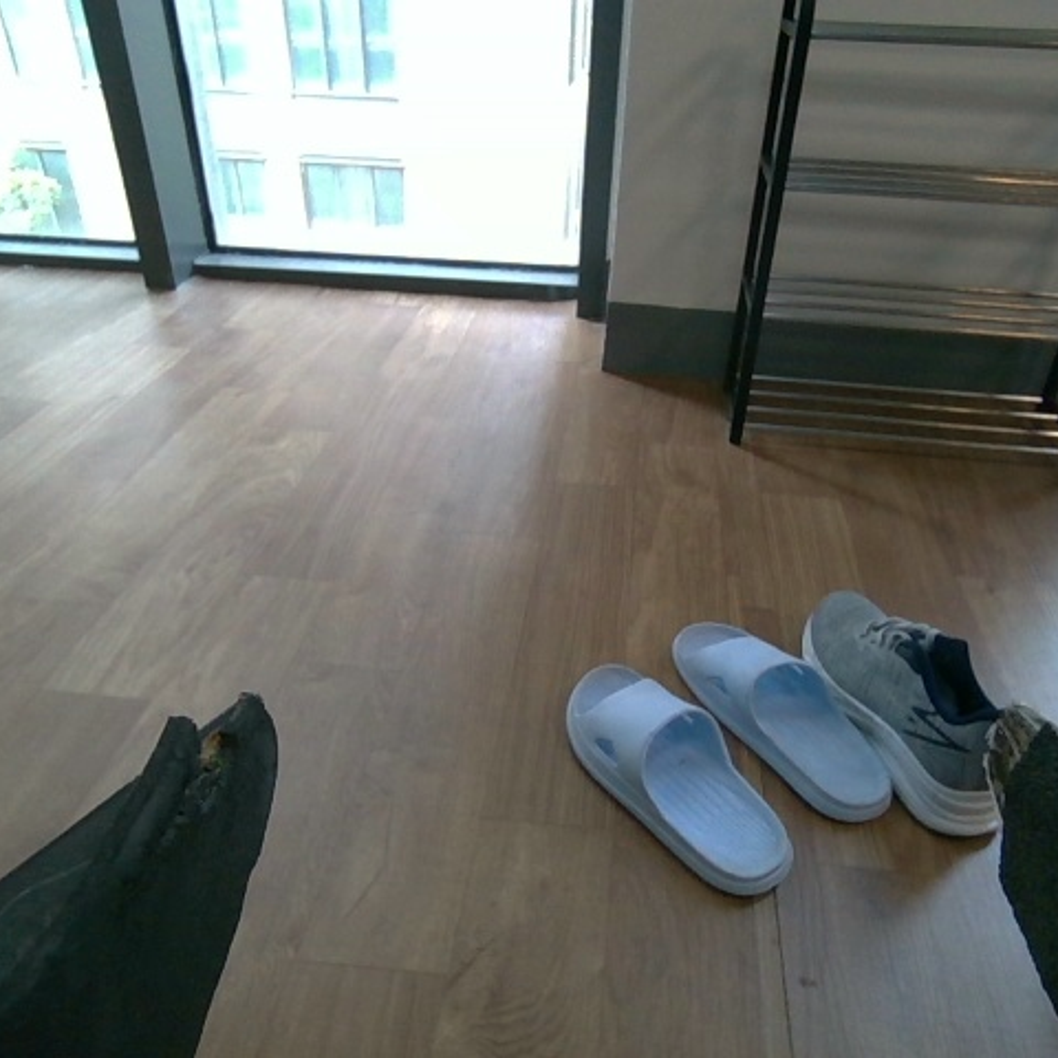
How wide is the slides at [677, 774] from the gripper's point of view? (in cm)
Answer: Close to 10cm.
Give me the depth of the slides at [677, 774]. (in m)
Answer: About 0.69m.
